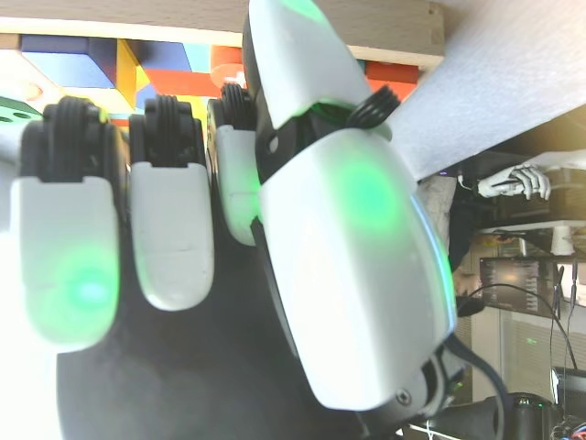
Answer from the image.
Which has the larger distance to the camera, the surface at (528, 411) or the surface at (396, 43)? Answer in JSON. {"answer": "surface at (528, 411)"}
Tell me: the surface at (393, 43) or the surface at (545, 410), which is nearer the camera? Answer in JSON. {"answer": "surface at (393, 43)"}
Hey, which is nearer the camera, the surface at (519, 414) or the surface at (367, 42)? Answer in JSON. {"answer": "surface at (367, 42)"}
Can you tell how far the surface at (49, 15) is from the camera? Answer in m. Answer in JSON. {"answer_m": 0.110}
